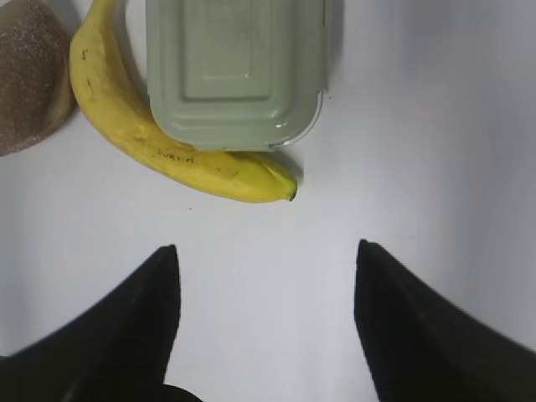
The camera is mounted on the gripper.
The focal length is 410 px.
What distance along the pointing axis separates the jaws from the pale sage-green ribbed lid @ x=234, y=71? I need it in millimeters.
133 mm
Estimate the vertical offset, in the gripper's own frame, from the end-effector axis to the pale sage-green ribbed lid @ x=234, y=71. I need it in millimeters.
37 mm up
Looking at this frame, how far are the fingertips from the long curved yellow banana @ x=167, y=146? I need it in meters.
0.17 m
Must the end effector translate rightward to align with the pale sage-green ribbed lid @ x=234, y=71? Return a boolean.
false
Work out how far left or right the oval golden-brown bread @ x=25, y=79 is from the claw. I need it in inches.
6 in to the left
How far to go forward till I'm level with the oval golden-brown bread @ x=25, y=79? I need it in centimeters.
18 cm
